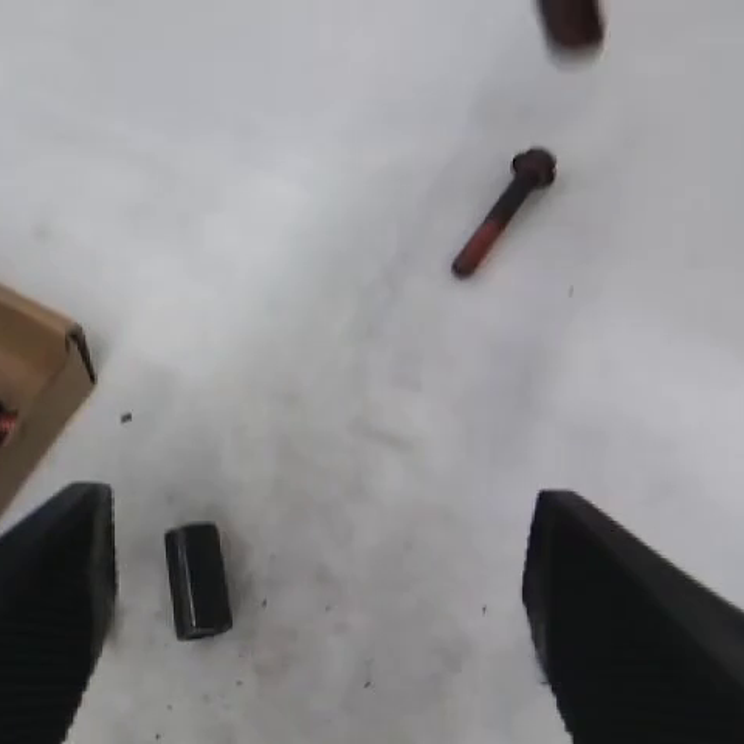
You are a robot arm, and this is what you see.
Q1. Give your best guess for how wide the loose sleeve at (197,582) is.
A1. ~1.7 cm

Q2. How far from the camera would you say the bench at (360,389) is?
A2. ~28.7 cm

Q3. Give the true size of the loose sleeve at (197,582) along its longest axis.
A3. ~3.4 cm

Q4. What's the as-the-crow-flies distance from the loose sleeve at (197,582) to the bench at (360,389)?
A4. ~9.4 cm

